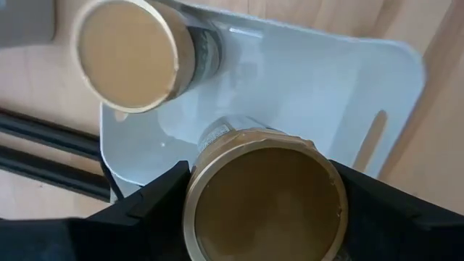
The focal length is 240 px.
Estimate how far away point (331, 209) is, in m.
0.081
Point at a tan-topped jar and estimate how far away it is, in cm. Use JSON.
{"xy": [264, 196], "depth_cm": 7.9}
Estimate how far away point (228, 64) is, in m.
0.220
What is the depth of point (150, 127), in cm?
25.5
